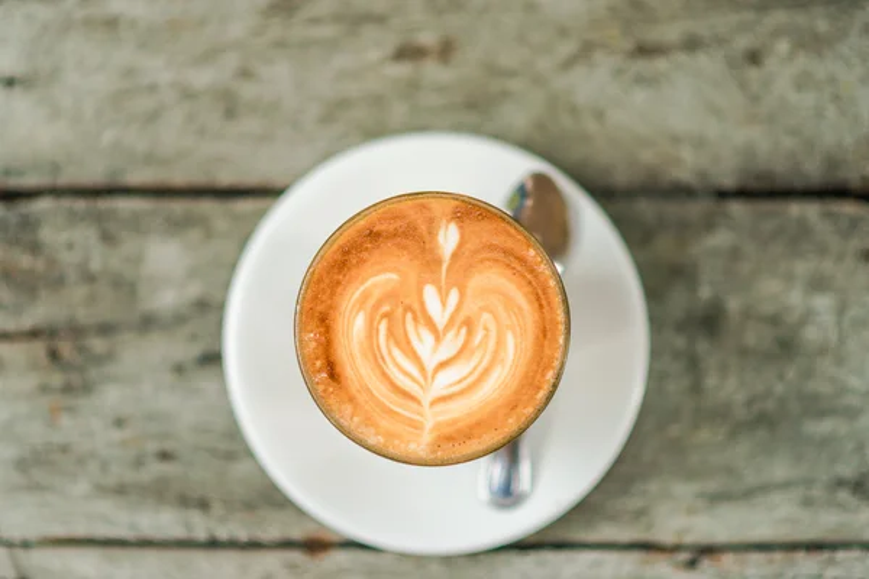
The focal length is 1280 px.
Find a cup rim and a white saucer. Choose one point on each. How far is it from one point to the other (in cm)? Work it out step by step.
Cup rim: pixel (527, 238), depth ≈ 39.0 cm
White saucer: pixel (403, 487), depth ≈ 42.9 cm
Offset across the image ≈ 9.1 cm
Depth offset = 42.9 - 39.0 = 3.9 cm
Distance = sqrt(offset across the image^2 + depth offset^2) = sqrt(9.1^2 + 3.9^2) = 9.9 cm
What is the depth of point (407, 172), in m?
0.43
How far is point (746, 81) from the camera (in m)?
0.46
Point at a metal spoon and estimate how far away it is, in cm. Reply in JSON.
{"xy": [555, 242], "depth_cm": 42.7}
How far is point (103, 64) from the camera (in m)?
0.47
